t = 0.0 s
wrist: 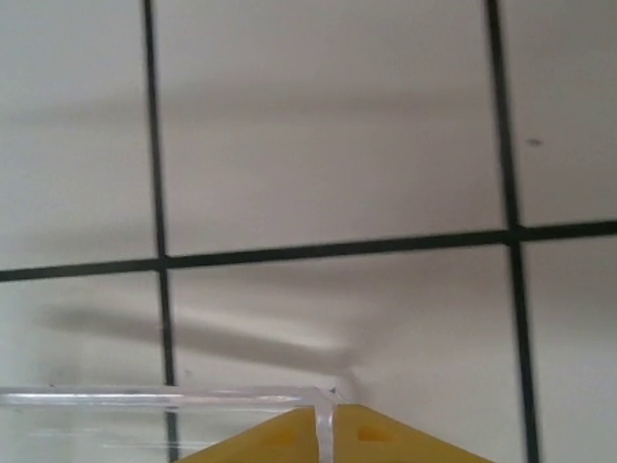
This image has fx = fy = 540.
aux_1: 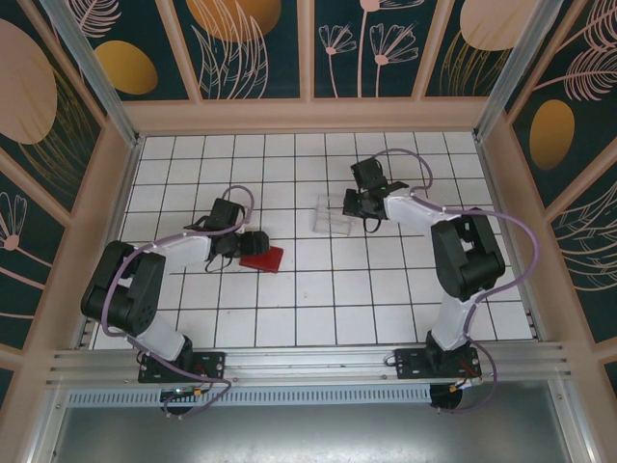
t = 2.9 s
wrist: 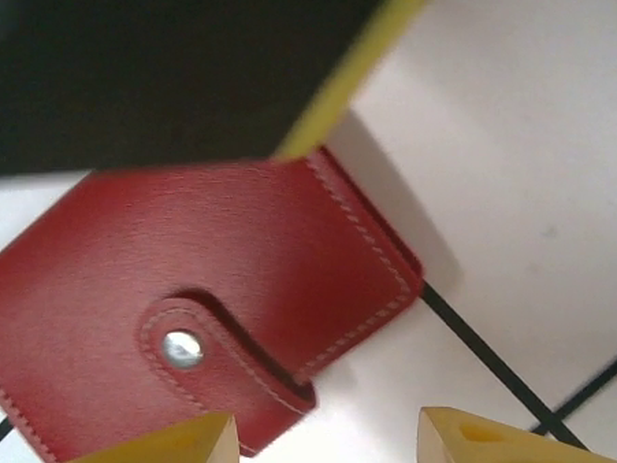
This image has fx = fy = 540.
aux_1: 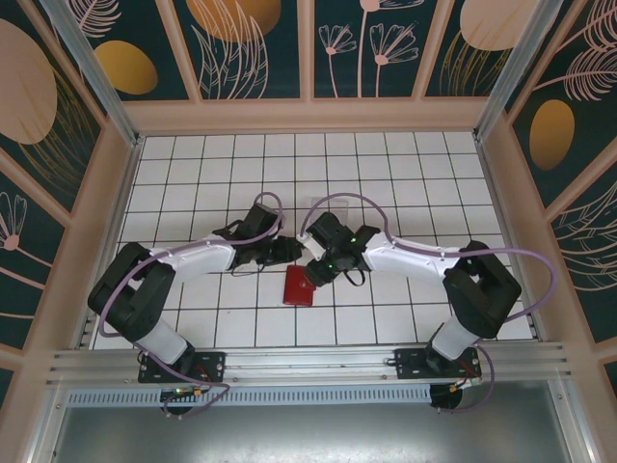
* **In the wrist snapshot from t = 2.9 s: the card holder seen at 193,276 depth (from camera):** 12.8 centimeters
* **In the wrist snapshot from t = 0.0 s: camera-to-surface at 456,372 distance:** 13.8 centimeters
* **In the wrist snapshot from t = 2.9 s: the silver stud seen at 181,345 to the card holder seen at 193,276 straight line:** 1.7 centimeters
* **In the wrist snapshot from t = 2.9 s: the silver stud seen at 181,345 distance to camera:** 12.8 centimeters
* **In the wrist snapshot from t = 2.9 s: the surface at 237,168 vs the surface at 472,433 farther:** The surface at 237,168
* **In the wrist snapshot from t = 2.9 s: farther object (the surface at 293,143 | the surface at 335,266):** The surface at 335,266
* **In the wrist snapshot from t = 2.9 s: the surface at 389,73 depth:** 13.7 centimeters
